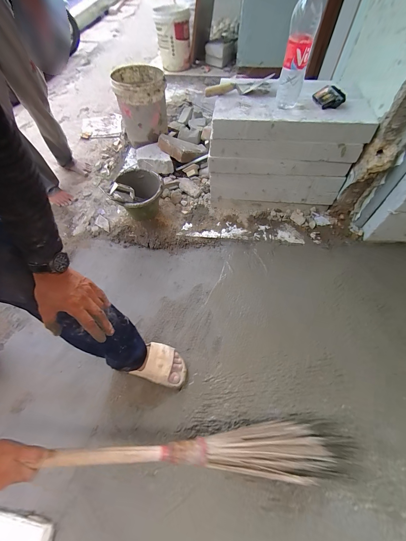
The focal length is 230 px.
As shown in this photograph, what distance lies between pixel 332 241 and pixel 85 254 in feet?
4.036

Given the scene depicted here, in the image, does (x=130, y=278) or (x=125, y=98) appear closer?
(x=130, y=278)

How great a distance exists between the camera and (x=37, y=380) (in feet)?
2.849

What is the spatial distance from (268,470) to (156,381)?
40.8 cm

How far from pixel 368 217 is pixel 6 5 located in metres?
1.709

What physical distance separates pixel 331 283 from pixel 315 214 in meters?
0.385

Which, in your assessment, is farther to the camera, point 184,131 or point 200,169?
point 184,131

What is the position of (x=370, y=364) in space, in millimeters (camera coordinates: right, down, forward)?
(588, 329, 804)

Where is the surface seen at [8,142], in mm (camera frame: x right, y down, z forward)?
(-256, -168, 300)

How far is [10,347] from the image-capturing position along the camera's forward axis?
96.1 cm

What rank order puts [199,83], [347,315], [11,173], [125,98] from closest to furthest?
[11,173] → [347,315] → [125,98] → [199,83]

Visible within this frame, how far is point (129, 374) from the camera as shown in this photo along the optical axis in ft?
2.730

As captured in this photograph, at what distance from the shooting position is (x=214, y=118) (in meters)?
0.877

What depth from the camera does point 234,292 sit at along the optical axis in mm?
991

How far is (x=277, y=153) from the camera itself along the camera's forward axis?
949 mm

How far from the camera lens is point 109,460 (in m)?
0.523

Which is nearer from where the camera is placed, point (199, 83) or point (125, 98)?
point (125, 98)

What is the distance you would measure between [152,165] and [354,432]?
57.38 inches

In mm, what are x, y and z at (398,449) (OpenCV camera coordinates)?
(580, 531, 679)

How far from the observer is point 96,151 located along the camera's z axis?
65.55 inches

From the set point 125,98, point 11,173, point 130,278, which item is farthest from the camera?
point 125,98

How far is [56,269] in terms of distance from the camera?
17.13 inches

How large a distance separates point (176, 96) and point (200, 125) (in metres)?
0.605
